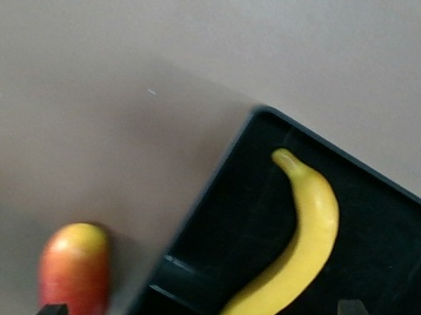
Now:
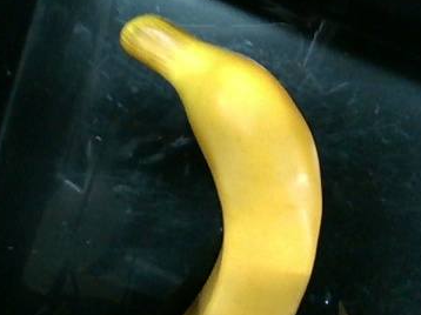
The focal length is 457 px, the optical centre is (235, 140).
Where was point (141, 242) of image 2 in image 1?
[255, 234]
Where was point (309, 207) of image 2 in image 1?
[332, 232]
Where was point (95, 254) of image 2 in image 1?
[234, 236]
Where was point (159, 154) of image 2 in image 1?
[271, 199]
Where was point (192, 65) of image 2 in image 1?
[299, 173]
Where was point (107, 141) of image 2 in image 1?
[252, 190]
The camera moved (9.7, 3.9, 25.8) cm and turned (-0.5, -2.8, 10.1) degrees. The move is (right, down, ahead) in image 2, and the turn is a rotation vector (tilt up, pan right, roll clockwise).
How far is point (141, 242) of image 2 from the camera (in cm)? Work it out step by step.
In image 1: (255, 234)
Lens distortion: small
Without the rotation = (255, 234) rotated by (0.5, 2.8, -10.1) degrees = (293, 223)
Disparity in x = 293 - 141 = 152 px
Pixels from centre = 293 - 235 = 58 px
Depth = (focal length * move right - pixels from centre * move ahead) / disparity = (457 * 9.7 - 58 * 25.8) / 152 = (4432.9 - 1496.4) / 152 = 2936.5 / 152 = 19.3 cm
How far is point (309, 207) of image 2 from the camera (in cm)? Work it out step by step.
In image 1: (332, 232)
Lens distortion: small
Without the rotation = (332, 232) rotated by (0.5, 2.8, -10.1) degrees = (370, 208)
Disparity in x = 370 - 309 = 61 px
Pixels from centre = 370 - 235 = 135 px
Depth = (focal length * move right - pixels from centre * move ahead) / disparity = (457 * 9.7 - 135 * 25.8) / 61 = (4432.9 - 3483) / 61 = 949.9 / 61 = 15.6 cm
